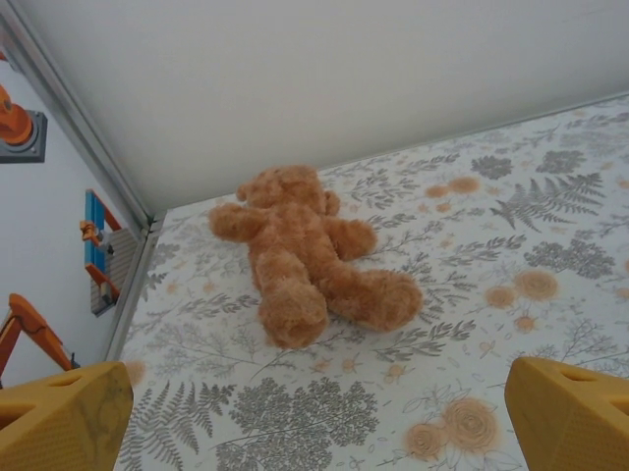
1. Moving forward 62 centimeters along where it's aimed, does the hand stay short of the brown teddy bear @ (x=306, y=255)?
No
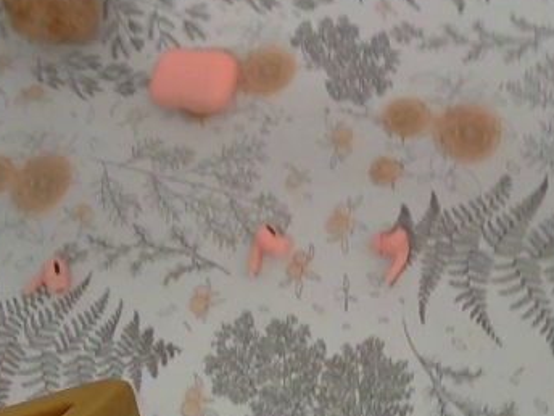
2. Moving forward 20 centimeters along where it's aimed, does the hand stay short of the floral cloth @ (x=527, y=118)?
Yes
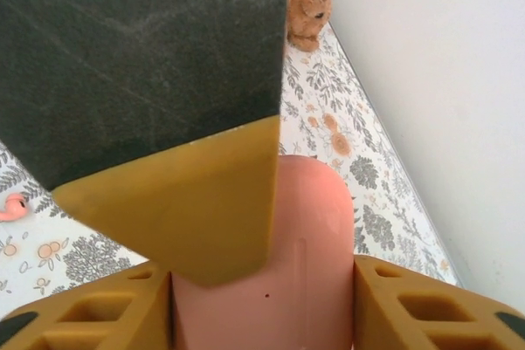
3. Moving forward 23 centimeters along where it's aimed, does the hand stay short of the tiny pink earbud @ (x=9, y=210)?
No
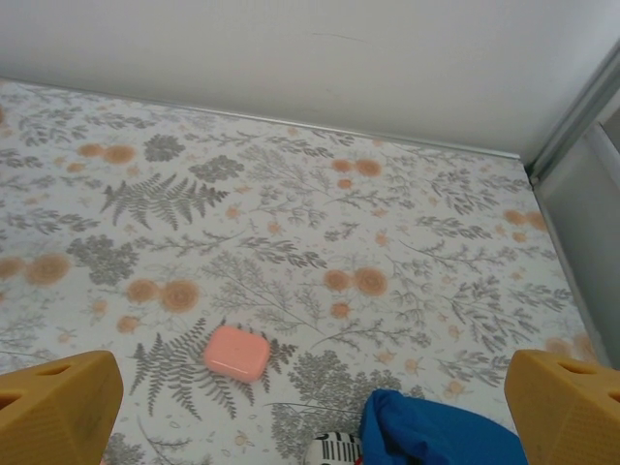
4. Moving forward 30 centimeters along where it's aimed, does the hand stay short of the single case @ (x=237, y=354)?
No
